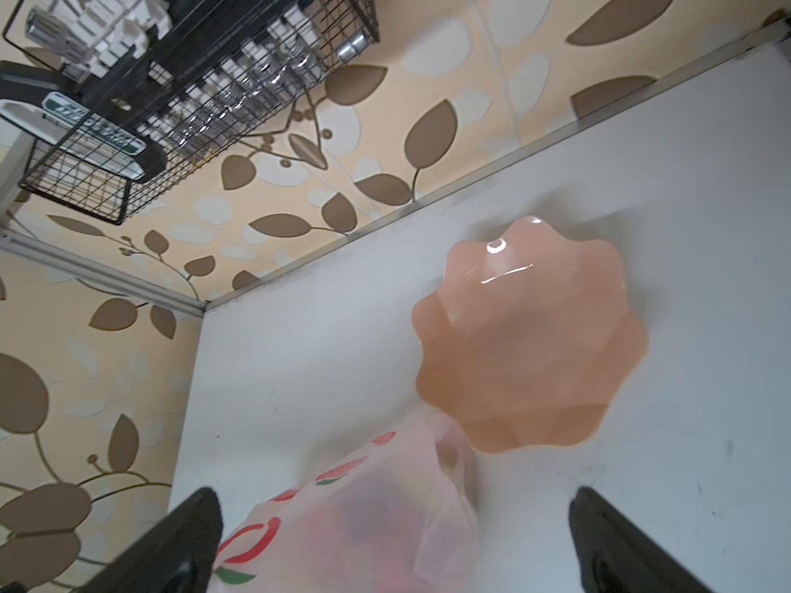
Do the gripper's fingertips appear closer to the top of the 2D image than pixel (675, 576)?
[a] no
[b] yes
[b]

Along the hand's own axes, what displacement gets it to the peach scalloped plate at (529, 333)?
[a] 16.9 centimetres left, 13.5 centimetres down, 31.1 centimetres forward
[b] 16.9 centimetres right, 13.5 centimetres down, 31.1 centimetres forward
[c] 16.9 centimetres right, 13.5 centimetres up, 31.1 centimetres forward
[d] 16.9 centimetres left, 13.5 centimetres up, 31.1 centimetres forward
[b]

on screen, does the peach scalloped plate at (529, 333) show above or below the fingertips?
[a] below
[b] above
[b]

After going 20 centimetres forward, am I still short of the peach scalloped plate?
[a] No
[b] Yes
[b]

